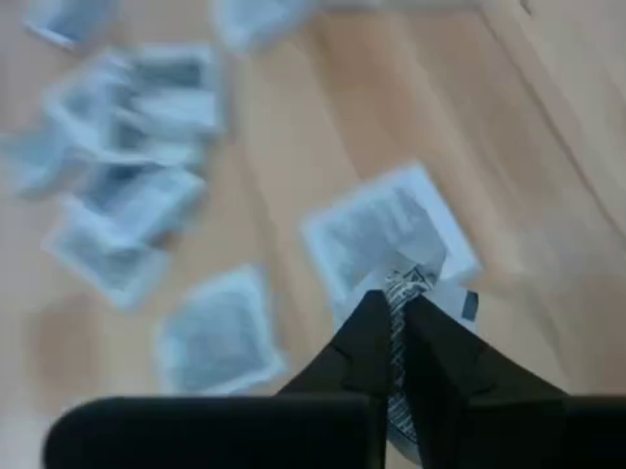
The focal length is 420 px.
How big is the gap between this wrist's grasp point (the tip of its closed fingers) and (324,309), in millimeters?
65

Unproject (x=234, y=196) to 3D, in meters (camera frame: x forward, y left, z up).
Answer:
(0.196, 0.035, 0.017)

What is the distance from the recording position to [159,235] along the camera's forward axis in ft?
0.662

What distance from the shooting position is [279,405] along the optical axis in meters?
0.036

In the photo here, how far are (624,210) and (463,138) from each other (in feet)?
0.209

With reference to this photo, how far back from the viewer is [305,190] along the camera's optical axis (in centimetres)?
18.5

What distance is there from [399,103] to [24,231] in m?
0.200

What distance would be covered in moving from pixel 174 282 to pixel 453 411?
157 mm

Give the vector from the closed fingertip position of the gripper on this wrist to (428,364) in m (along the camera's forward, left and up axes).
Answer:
(-0.034, 0.001, -0.004)

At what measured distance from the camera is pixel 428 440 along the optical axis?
0.247 ft

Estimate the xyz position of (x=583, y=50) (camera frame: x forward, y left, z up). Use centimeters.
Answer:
(15.9, -10.8, 7.4)

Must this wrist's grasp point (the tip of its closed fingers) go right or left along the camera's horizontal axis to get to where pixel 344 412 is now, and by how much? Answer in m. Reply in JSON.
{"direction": "left", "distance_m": 0.018}

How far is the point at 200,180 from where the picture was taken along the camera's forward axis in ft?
0.659

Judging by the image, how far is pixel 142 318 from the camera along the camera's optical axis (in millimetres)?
196

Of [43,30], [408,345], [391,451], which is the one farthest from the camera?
[43,30]

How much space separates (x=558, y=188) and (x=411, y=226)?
5.6 centimetres

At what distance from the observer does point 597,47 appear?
157mm

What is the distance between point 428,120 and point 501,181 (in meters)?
0.040

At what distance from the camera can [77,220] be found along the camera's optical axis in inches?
8.08

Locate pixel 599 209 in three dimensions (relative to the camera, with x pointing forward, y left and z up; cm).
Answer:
(14.4, -10.3, 0.9)

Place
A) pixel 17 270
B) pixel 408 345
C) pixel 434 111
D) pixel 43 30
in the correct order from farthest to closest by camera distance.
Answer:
pixel 43 30, pixel 17 270, pixel 434 111, pixel 408 345

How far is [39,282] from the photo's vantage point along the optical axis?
0.221 meters

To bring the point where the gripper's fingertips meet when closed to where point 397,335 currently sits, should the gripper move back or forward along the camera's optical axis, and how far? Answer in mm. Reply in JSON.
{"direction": "back", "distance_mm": 19}

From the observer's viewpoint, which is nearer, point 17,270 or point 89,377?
point 89,377

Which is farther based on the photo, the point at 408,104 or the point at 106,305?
the point at 106,305

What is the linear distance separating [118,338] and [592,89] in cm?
22.4

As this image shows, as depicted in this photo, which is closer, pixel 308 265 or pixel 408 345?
pixel 408 345
